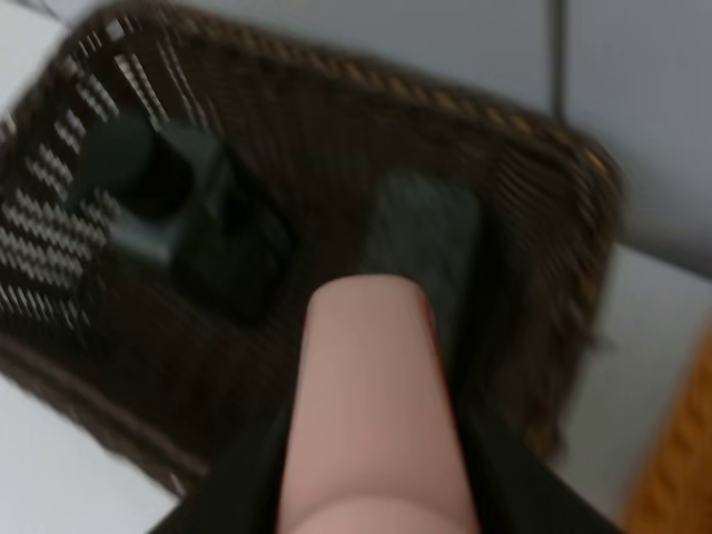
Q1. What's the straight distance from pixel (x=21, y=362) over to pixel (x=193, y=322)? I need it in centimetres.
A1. 10.3

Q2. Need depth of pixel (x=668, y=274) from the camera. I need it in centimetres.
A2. 37.4

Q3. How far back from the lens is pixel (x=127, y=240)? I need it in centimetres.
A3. 33.5

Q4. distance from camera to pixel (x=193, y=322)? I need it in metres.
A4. 0.430

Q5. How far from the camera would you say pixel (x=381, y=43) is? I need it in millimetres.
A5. 384

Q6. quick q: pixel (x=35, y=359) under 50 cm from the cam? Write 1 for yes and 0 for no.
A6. 1

